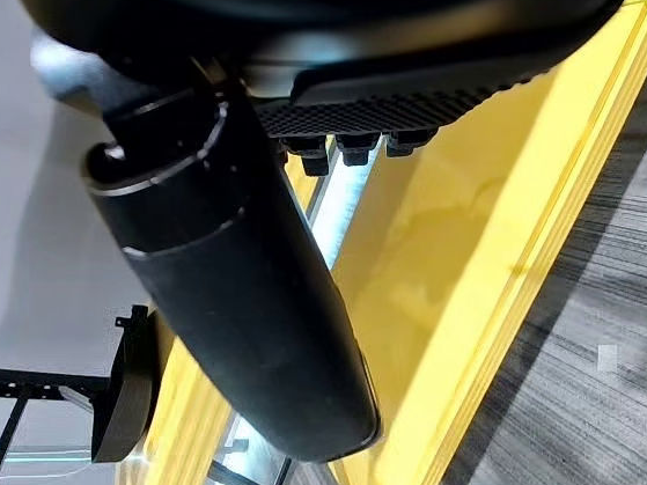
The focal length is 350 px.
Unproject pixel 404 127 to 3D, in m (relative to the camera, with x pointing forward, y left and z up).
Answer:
(0.082, -0.018, 0.026)

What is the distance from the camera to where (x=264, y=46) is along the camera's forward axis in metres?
0.049

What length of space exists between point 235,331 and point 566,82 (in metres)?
0.552

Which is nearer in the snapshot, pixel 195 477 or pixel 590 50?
pixel 195 477

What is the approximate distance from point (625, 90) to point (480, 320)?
0.308m

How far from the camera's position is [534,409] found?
56.2cm

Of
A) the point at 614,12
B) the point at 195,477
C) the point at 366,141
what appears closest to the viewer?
the point at 614,12

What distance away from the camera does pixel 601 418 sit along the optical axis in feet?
1.603

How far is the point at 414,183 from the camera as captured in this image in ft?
2.066

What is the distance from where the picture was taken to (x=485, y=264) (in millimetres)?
452

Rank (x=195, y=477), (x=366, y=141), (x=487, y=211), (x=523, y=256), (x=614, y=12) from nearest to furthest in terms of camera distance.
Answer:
(x=614, y=12) → (x=366, y=141) → (x=195, y=477) → (x=523, y=256) → (x=487, y=211)

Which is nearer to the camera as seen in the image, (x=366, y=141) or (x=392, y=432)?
(x=366, y=141)

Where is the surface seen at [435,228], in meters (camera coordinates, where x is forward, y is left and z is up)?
(0.549, -0.174, 0.021)

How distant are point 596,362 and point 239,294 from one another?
0.644m

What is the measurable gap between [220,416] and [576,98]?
1.729ft

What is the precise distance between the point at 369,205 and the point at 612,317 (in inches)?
17.24

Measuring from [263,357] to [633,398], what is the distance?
0.624 m

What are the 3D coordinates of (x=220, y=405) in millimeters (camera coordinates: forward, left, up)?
(285, 86, -136)

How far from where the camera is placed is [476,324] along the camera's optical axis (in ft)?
1.410

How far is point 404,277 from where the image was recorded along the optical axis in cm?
57.3

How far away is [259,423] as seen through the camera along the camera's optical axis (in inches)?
2.95

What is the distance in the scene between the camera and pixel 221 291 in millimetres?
56

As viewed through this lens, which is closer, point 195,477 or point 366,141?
point 366,141
